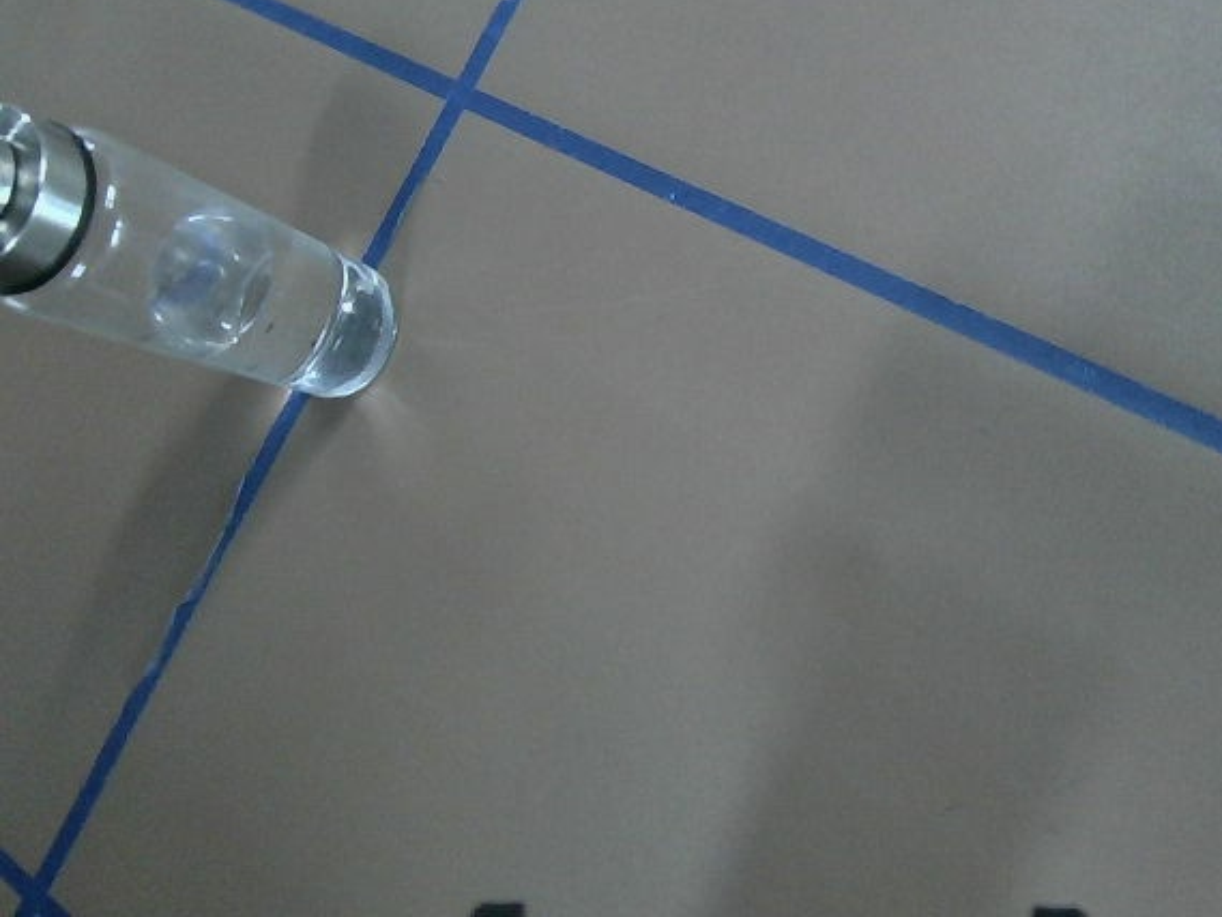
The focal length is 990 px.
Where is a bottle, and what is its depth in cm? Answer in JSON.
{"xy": [121, 250], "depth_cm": 29.6}
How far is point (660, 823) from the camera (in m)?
0.358
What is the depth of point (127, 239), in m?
0.297
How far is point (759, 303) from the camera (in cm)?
37.8
